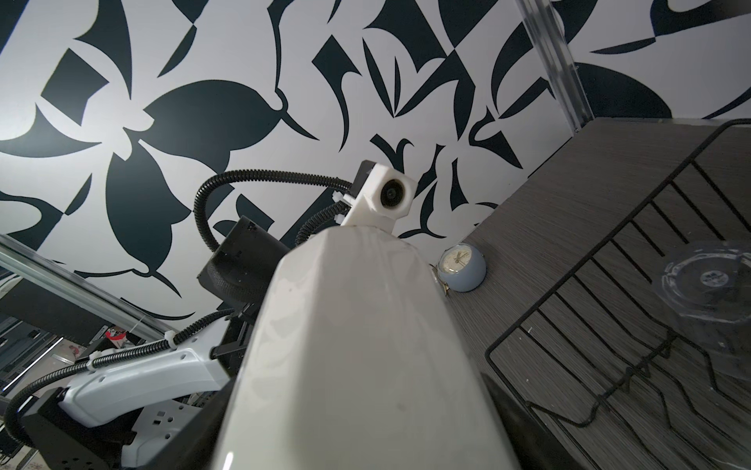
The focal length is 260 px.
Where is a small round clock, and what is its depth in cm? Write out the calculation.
Location: (462, 268)
Edge pixels: (445, 251), (479, 284)
Span in pixels = √((479 − 445)² + (284 − 251)²) = 47 px
Physical span ≈ 8.8 cm
Distance from the camera = focal length × physical span / span in pixels = 260 × 8.8 / 47 = 48.7 cm
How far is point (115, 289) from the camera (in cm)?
59.4
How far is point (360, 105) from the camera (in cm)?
52.9
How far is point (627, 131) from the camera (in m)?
0.466
